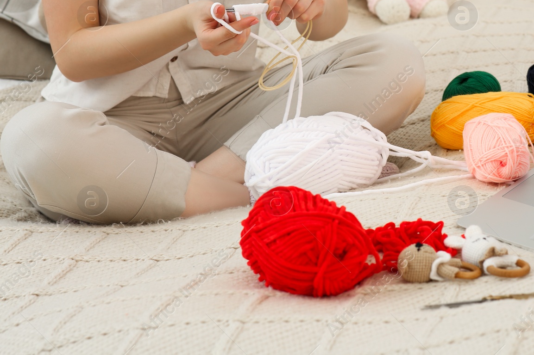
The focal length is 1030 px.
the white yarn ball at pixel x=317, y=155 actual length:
0.17 m
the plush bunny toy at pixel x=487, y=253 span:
0.09 m
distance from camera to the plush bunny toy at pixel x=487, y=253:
1.04 m
